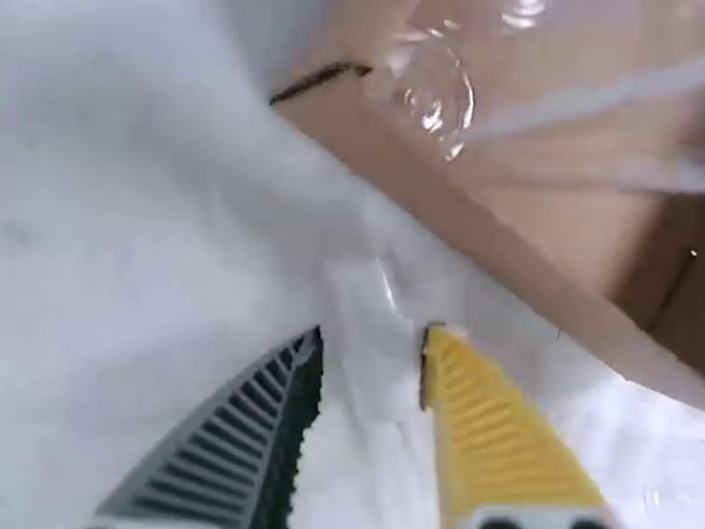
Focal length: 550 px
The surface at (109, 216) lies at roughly 128 mm from the camera.
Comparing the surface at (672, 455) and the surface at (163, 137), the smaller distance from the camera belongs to the surface at (163, 137).
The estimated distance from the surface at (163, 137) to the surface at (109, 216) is 22 mm.
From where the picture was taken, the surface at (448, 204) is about 131 mm away.
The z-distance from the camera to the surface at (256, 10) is 141 mm.
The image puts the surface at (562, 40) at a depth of 178 mm.
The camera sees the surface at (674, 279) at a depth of 200 mm.
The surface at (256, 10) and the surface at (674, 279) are 170 mm apart.
